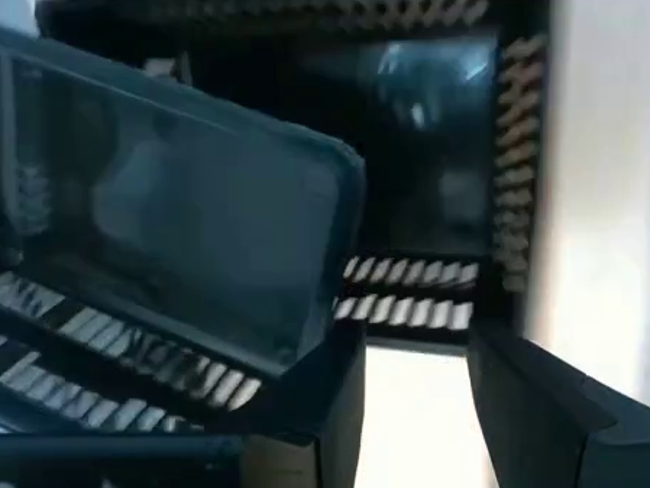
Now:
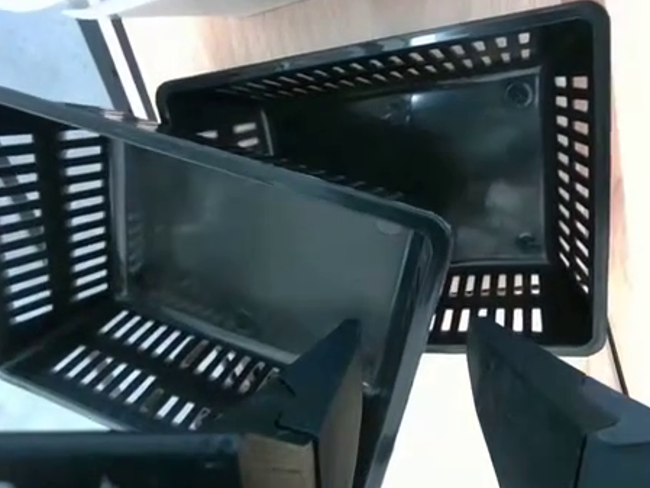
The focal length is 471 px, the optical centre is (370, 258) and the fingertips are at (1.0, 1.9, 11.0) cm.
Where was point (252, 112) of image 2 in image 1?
[171, 46]
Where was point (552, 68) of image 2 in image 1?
[505, 35]
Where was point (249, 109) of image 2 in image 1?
[167, 42]
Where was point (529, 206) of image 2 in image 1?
[470, 192]
